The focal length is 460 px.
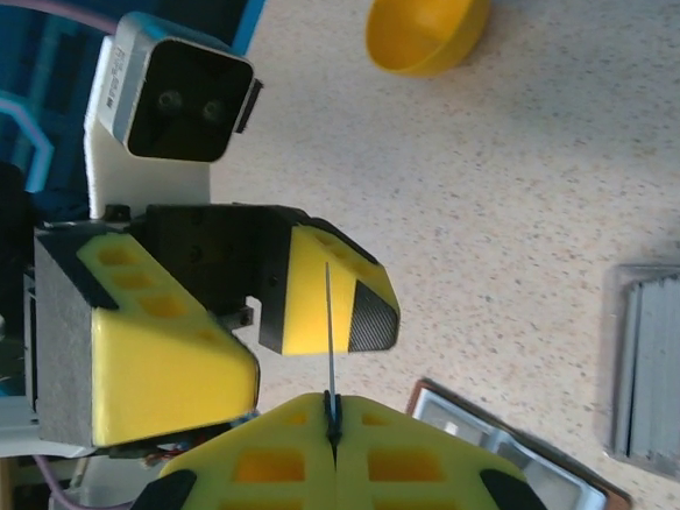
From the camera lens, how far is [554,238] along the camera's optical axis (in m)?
0.320

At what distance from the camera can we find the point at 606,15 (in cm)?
31.7

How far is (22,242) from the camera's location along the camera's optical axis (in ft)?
0.655

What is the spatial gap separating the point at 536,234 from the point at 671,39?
0.475 feet

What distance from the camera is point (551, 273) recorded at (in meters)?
0.319

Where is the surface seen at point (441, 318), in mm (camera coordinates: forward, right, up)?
(376, 83, -52)

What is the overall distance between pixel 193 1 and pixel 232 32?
0.075 metres

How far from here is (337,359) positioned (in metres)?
0.452

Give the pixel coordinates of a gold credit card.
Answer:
(330, 316)

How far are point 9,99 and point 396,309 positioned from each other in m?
0.696

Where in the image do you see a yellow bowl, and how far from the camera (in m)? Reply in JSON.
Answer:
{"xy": [427, 13], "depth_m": 0.407}

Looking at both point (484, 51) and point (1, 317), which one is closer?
point (1, 317)

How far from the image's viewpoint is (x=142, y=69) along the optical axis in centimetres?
14.0

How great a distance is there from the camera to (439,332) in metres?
0.375

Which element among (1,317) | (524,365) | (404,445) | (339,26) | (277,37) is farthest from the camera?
(277,37)

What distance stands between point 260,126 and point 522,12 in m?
0.364

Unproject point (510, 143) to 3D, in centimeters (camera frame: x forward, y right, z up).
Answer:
(35.5, 13.2, 8.6)

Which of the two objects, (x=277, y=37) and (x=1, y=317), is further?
(x=277, y=37)

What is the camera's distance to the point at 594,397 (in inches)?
11.36
